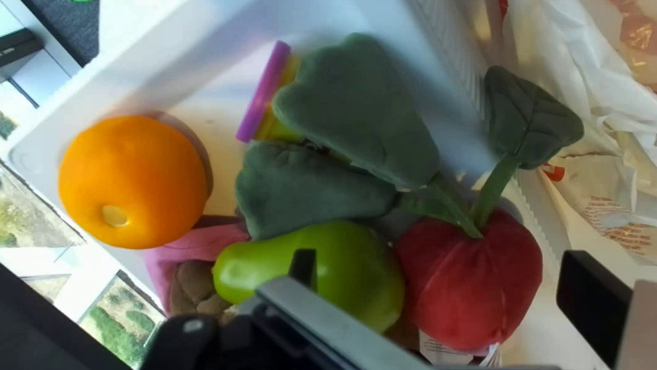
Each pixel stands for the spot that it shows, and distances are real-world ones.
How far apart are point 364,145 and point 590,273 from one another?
0.315ft

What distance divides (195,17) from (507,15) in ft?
0.632

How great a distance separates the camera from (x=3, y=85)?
138.8cm

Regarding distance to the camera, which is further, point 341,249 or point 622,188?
point 622,188

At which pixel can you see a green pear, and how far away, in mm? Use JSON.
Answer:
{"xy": [327, 267], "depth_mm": 203}

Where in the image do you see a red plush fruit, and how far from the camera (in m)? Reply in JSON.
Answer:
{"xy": [469, 280], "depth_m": 0.202}

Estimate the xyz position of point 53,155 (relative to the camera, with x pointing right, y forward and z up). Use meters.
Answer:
(-0.169, 0.292, 0.018)

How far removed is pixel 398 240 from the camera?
239mm

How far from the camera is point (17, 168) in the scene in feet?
0.996

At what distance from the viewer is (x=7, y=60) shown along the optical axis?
1170 mm

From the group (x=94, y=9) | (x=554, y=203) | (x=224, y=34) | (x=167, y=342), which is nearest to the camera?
(x=167, y=342)

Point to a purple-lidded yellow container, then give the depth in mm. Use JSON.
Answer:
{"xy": [268, 96], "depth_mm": 196}

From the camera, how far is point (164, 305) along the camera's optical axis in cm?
30.8

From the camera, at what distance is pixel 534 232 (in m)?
0.263

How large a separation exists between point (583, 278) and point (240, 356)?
10.8 cm

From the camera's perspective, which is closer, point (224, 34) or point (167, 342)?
point (167, 342)

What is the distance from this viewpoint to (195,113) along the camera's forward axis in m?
0.265

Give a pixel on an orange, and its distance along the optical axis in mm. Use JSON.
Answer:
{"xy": [133, 182], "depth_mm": 235}

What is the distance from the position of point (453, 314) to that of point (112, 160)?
0.595 feet

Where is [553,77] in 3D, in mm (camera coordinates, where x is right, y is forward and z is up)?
(135, 268, 64)

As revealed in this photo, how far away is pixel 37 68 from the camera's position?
1317mm
